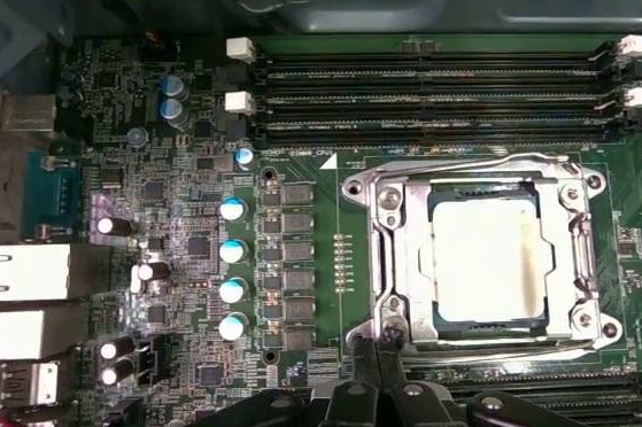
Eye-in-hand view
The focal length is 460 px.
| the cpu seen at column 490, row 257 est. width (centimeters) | 4.4 |
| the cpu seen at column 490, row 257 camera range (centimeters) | 16.5 |
